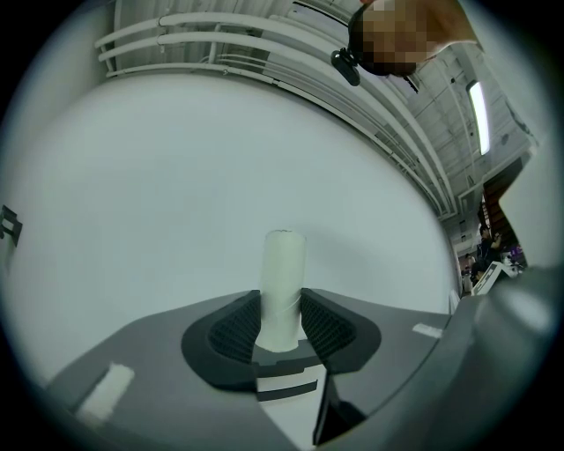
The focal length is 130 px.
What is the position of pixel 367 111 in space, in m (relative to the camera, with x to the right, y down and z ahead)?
(0.803, -1.059, 0.890)

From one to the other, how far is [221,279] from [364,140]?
1.617 m

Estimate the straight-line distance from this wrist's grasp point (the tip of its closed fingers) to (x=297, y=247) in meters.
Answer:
0.033

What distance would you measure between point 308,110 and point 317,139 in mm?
471

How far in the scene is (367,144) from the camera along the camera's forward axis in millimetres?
1093

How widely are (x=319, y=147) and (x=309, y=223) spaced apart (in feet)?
1.545

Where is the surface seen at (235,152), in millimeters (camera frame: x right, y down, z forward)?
(-148, -229, 383)

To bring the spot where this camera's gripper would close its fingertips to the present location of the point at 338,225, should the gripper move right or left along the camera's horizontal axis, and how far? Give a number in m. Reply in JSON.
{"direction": "right", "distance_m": 0.179}

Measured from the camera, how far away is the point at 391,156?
3.938 feet

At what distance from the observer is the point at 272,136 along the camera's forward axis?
1.647 ft

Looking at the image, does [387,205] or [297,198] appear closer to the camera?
[297,198]

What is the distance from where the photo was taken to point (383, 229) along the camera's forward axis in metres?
0.550

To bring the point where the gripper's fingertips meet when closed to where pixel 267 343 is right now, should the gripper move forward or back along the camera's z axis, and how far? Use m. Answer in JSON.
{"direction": "back", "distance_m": 0.026}

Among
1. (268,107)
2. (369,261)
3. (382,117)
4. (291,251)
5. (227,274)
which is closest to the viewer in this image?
(291,251)

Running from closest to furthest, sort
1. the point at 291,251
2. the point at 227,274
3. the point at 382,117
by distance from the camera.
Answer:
the point at 291,251 < the point at 227,274 < the point at 382,117

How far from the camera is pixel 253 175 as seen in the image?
1.208 feet

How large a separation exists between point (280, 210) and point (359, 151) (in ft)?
3.131

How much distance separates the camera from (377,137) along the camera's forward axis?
1.117 meters

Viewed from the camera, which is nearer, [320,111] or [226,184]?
[226,184]

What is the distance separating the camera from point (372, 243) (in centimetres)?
46.5

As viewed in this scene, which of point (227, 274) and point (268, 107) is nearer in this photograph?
point (227, 274)

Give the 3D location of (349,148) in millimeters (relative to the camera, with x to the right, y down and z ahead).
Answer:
(471, -532, 800)

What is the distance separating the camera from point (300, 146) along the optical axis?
54.8 cm

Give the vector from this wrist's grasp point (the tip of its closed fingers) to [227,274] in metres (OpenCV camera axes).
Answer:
(-0.114, 0.045, 0.130)

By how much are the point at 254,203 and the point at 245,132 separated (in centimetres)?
34.1

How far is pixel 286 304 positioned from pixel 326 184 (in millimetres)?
484

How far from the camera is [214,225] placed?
26.7cm
